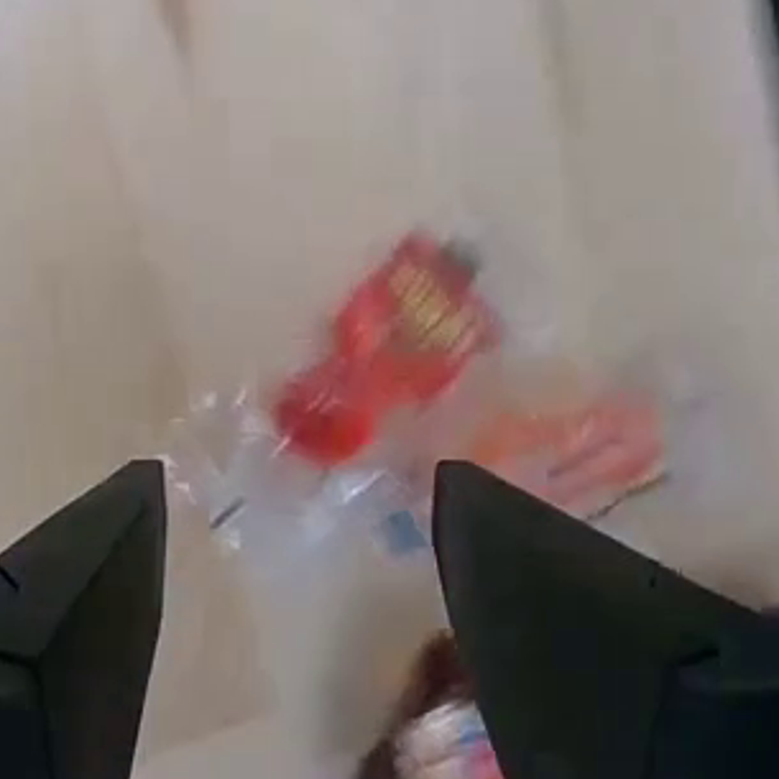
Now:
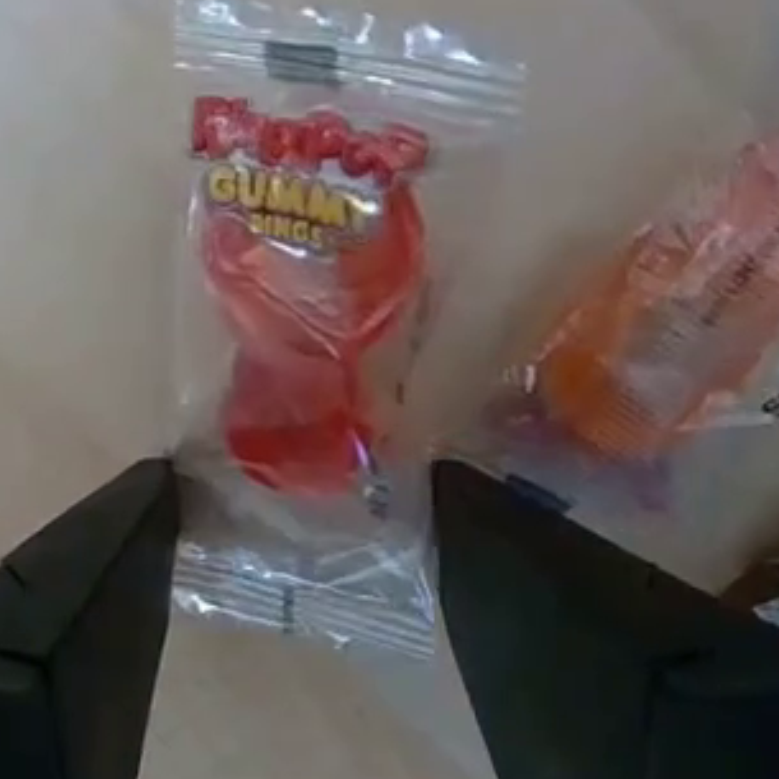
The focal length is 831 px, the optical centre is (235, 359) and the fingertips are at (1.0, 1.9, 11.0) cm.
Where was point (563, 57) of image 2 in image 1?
[550, 290]
